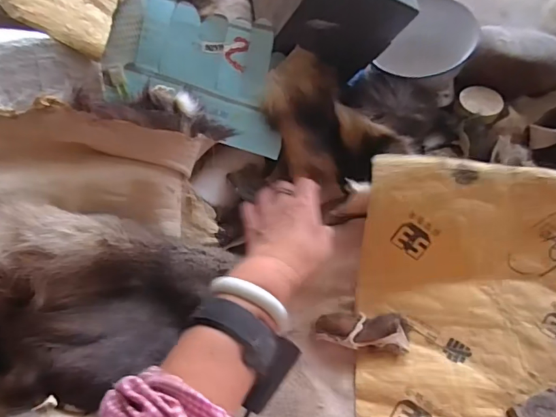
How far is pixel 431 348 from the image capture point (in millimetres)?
462

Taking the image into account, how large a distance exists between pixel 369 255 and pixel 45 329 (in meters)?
0.331

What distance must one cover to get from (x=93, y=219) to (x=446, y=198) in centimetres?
36.6

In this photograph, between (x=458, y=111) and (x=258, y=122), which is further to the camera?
(x=458, y=111)

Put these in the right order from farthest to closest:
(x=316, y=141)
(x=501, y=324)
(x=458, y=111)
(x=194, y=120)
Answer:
(x=458, y=111) > (x=316, y=141) > (x=501, y=324) > (x=194, y=120)

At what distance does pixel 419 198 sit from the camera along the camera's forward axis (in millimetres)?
487

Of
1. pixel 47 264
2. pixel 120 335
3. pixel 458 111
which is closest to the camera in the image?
pixel 47 264

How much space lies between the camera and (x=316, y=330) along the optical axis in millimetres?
467

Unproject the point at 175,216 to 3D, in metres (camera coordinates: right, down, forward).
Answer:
(-0.100, 0.010, 0.421)

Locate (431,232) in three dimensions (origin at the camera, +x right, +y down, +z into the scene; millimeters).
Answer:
(166, 30, 491)

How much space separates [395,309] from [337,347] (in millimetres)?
79

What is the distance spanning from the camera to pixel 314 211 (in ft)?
1.397

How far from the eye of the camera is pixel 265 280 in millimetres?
353

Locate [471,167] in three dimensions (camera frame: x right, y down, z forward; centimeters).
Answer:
(21.0, -4.1, 50.5)

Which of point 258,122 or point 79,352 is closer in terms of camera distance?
point 79,352

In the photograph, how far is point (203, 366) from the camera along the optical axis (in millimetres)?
295

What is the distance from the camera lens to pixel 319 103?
53.6 centimetres

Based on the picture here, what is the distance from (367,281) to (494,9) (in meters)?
0.517

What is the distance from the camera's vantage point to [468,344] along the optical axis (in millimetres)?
464

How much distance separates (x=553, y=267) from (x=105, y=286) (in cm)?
47.1

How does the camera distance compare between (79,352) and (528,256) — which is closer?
(79,352)

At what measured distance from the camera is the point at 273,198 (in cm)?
45.4

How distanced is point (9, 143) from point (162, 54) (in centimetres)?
20.0
